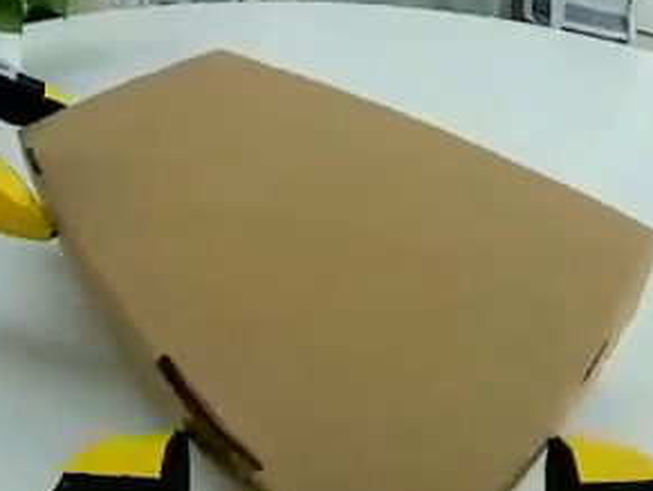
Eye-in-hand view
Please determine whether the spot at pixel [43, 476] is closer to the camera than the spot at pixel [342, 388]. True or false? False.
ok so the spot at pixel [431, 5] and the spot at pixel [380, 364], which one is further away from the camera in this shot The spot at pixel [431, 5].
what is distance of the spot at pixel [322, 456] to the camera
Use m. Approximately 0.092 meters.
Based on this photo, what's the distance between the spot at pixel [431, 5] and the spot at pixel [322, 456]? Use m. Approximately 1.085 meters.
the depth at the spot at pixel [223, 25]? Use m. Approximately 0.743 meters.
Say the depth of the spot at pixel [216, 232]. Use m. Approximately 0.149 meters.
What's the as-the-crow-flies distance from the spot at pixel [380, 364] to the spot at pixel [223, 25]? Use m. Approximately 0.778 meters.
